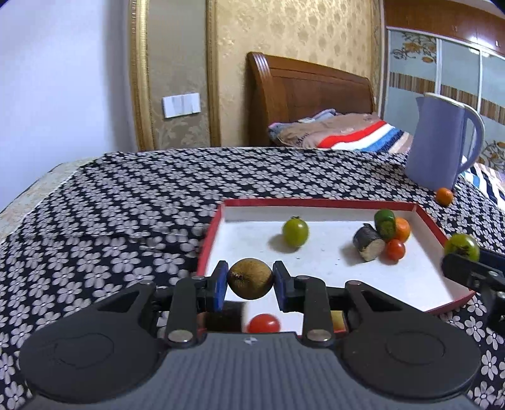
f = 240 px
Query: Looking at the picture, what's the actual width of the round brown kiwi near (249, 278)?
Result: 0.027m
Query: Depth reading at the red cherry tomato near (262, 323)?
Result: 0.180m
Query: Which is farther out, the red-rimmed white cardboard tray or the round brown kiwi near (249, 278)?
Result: The red-rimmed white cardboard tray
